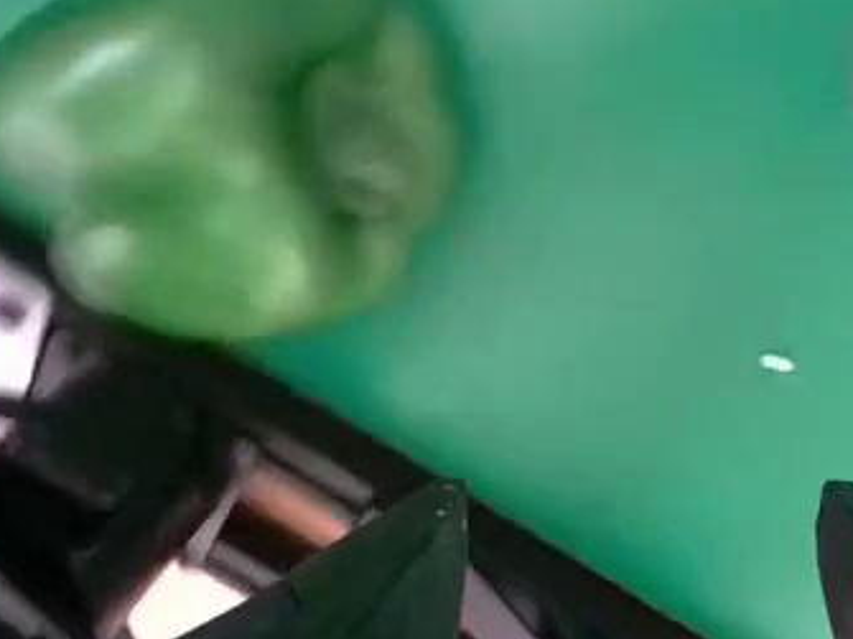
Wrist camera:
Where's the loose green pepper seen at [217, 161] relative to the claw, left or right? -> left
How far off is the loose green pepper seen at [217, 161] from whoever took this picture? Report lengths in millimetres. A rough figure will do. Number only. -> 155
Given the wrist camera frame, should the end effector be moved up or down to point directly at the loose green pepper seen at [217, 161]? -> up
